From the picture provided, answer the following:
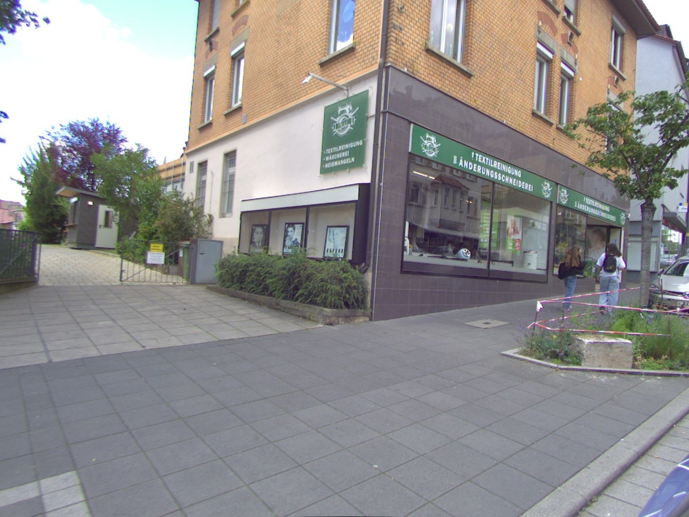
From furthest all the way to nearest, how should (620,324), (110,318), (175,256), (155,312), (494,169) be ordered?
(175,256) → (494,169) → (155,312) → (110,318) → (620,324)

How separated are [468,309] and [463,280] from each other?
26.0 inches

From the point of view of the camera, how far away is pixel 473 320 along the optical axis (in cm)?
835

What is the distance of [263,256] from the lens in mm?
9952

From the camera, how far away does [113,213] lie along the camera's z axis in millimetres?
21687

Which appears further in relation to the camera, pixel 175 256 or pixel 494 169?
pixel 175 256

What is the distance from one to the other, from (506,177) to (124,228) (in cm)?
1565

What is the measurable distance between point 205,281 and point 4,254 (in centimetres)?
443

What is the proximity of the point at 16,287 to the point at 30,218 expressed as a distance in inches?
1444

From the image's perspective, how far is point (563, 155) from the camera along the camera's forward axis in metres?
12.6

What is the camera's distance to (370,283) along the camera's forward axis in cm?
812

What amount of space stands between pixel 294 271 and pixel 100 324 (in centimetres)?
341

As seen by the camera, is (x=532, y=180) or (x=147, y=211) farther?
(x=147, y=211)

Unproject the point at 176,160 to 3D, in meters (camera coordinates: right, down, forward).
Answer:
(-8.69, -4.90, 22.12)

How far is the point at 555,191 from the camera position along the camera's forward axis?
12385 millimetres

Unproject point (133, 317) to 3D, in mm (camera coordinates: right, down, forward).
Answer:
(-3604, 962, 7339)

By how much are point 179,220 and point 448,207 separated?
28.2 ft

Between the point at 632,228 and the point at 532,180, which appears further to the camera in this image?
the point at 632,228

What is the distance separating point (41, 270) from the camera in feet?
37.5

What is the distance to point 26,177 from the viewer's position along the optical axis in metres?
39.4

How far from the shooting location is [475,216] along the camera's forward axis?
12.2m

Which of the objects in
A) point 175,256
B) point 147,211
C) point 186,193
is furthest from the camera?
point 186,193

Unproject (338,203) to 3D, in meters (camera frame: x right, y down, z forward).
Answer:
(-0.12, -1.09, 8.84)
